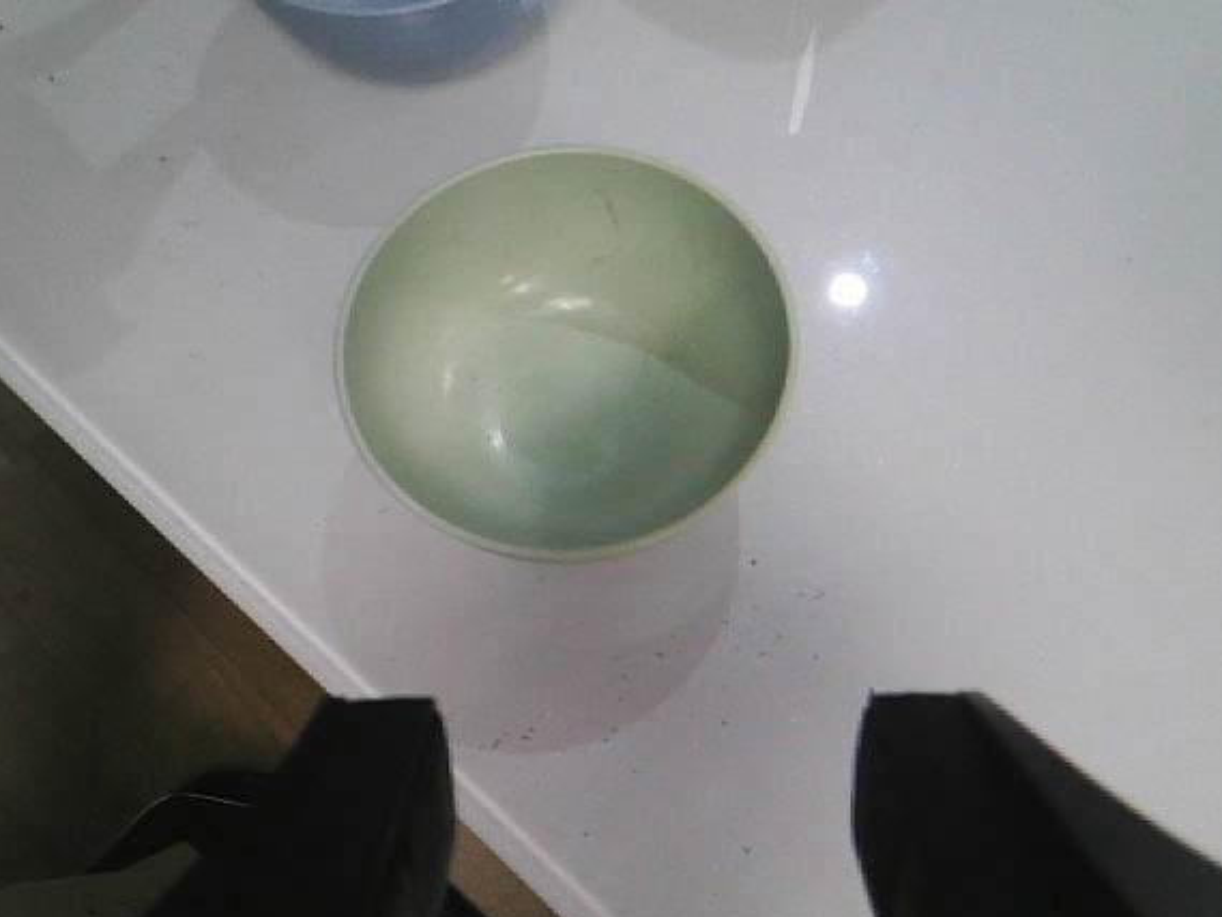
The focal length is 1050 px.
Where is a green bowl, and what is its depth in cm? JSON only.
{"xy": [565, 333], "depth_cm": 35.1}
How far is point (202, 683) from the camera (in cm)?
101.6
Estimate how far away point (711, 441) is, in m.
0.331
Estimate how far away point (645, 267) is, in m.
0.343
